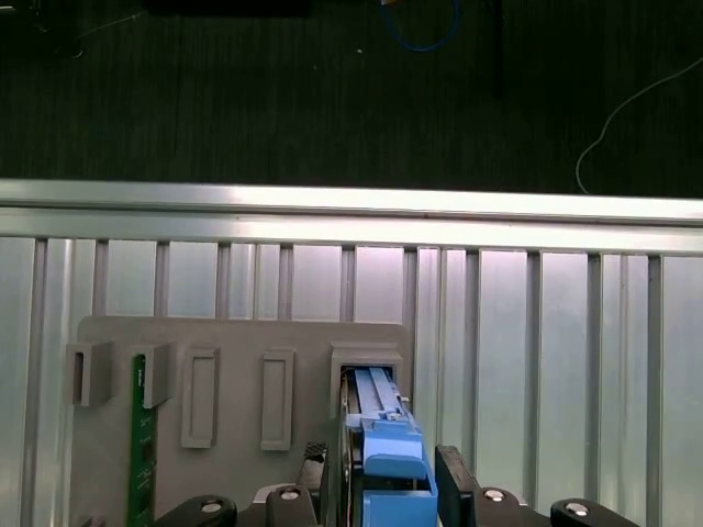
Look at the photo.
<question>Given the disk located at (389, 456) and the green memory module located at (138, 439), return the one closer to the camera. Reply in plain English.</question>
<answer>Out of the disk located at (389, 456) and the green memory module located at (138, 439), closest to the camera is the disk.</answer>
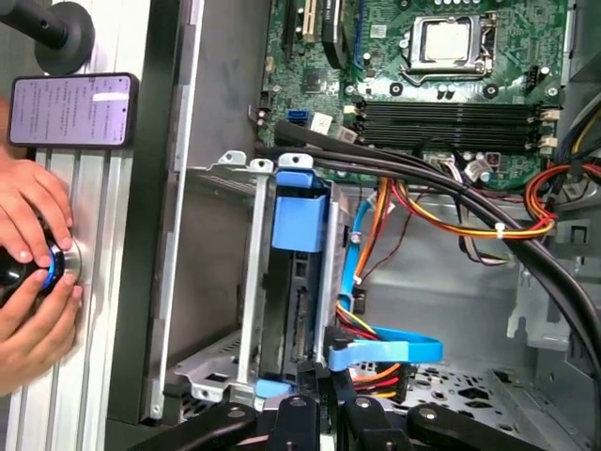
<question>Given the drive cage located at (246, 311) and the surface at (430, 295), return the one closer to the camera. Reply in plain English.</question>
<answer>Out of the drive cage located at (246, 311) and the surface at (430, 295), closest to the camera is the drive cage located at (246, 311).</answer>
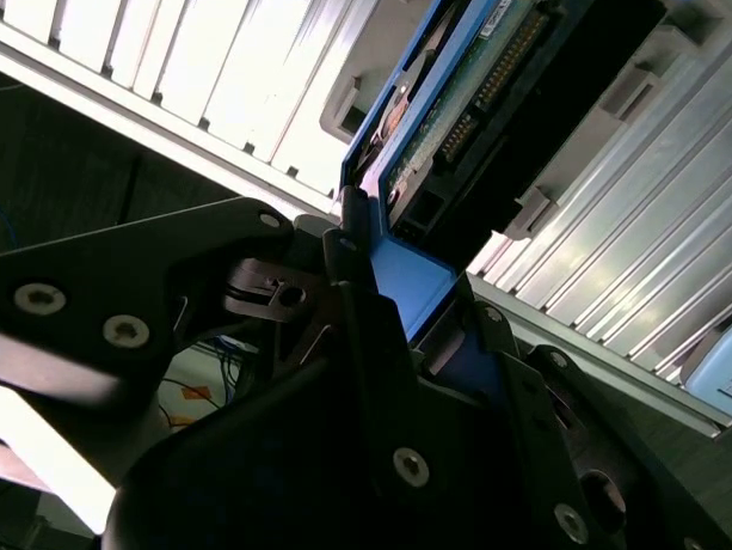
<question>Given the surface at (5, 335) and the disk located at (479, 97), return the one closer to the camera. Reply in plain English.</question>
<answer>Out of the surface at (5, 335) and the disk located at (479, 97), closest to the camera is the surface at (5, 335).</answer>
